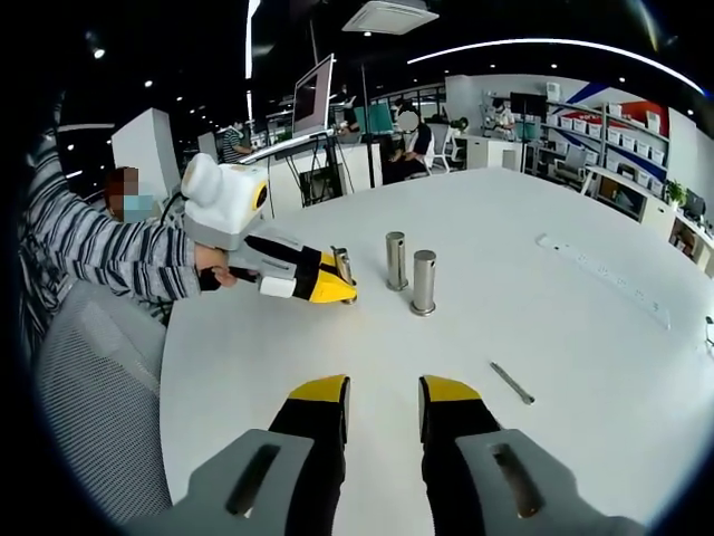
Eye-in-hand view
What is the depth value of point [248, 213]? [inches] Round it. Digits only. 7
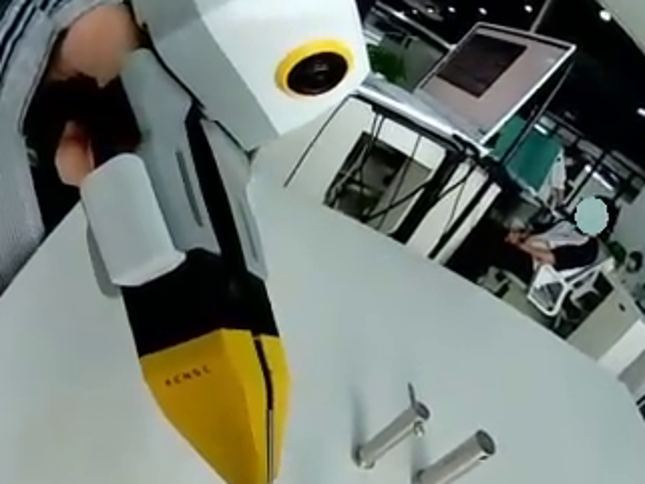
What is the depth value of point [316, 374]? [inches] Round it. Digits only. 12
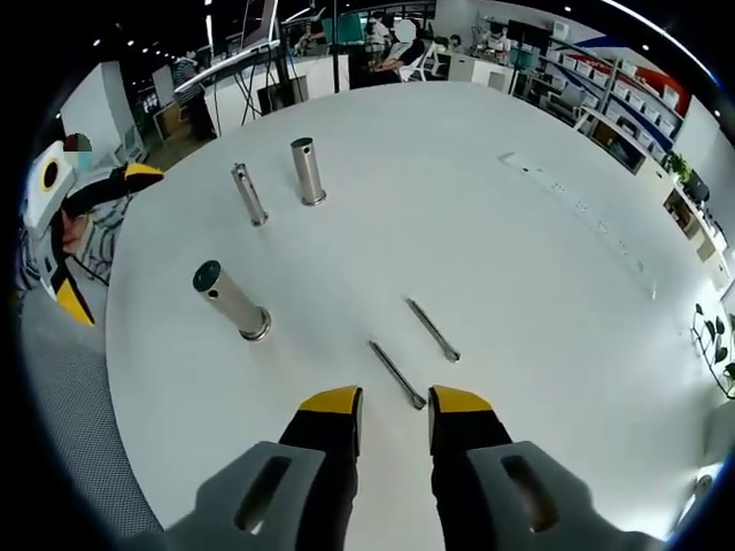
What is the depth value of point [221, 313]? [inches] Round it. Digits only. 6
